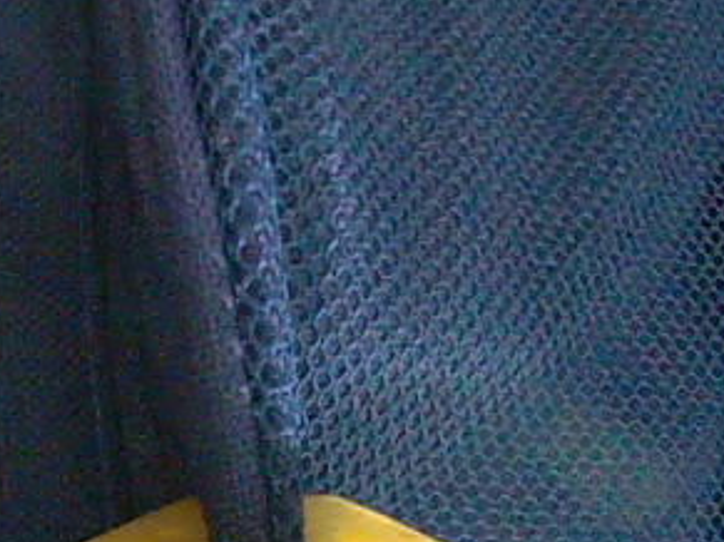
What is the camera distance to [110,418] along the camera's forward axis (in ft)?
0.331

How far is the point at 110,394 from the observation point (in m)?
0.101

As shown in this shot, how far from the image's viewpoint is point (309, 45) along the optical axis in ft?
0.307

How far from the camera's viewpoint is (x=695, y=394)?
0.125 metres

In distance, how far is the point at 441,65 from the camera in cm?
11.0

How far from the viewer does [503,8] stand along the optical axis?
0.118 meters

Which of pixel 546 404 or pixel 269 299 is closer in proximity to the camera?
pixel 269 299

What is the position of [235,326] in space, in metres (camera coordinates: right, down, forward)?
(-0.010, 0.004, 0.075)

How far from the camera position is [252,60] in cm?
8.4

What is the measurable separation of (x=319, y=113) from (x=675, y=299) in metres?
0.057

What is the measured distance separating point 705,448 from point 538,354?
2.7 cm

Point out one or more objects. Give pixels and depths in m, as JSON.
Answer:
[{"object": "student bag", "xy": [488, 172], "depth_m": 0.112}]

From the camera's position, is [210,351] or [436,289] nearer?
[210,351]

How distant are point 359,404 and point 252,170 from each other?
28 mm

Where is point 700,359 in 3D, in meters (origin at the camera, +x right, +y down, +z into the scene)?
(0.041, 0.011, 0.126)

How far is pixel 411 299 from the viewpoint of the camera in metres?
0.102
